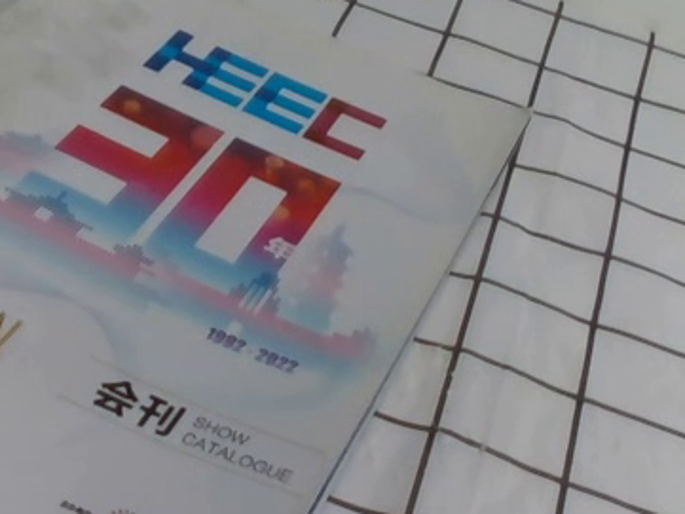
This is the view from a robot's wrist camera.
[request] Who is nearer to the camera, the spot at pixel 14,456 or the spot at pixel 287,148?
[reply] The spot at pixel 14,456, it seems.
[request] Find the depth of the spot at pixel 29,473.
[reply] Maybe 0.339m.
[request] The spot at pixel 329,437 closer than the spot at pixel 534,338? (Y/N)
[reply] Y
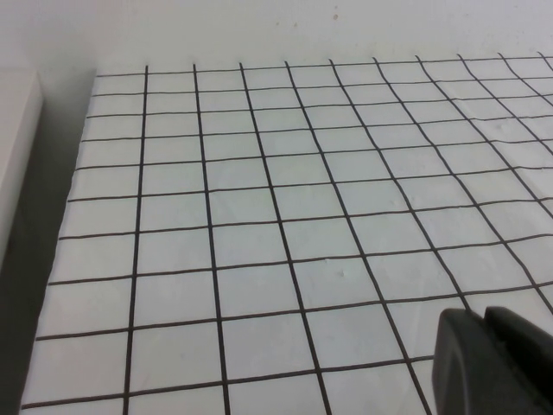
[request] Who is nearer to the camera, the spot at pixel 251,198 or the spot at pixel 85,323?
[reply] The spot at pixel 85,323, it seems.
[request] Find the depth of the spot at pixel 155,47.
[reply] Maybe 0.598m.
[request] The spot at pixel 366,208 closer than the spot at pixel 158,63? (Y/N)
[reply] Y
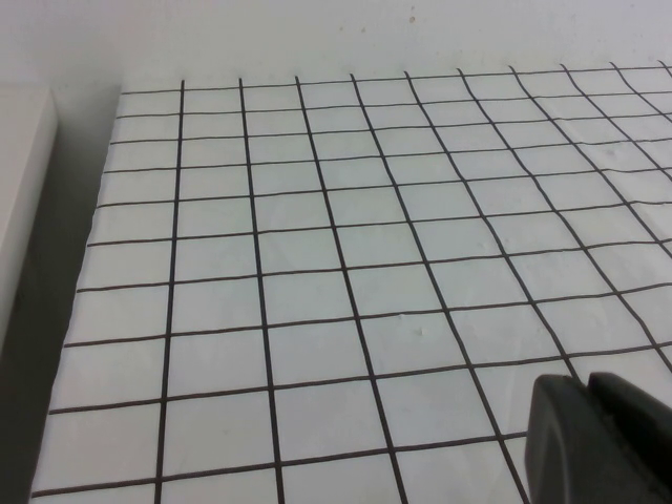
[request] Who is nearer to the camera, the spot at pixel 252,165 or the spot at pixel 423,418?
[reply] The spot at pixel 423,418, it seems.
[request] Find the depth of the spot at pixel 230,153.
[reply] Maybe 0.511m.
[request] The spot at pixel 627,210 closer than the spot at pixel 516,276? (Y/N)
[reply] N
